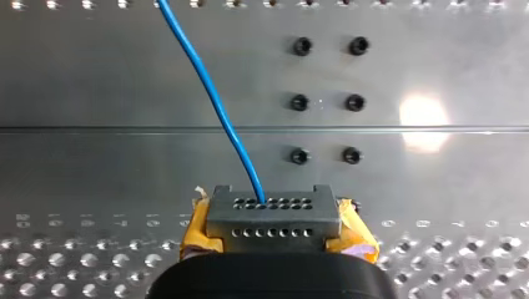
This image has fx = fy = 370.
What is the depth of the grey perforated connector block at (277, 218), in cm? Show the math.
Actual size ≈ 4.0 cm
Opposite edges: (207, 218), (338, 218)
Size in the image = 338 − 207 = 131 px
Distance = focal length × actual size ÷ size in the image = 370 × 4.0 ÷ 131 = 11.3 cm
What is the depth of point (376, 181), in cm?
21.8
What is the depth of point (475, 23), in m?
0.203
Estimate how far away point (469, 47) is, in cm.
20.5
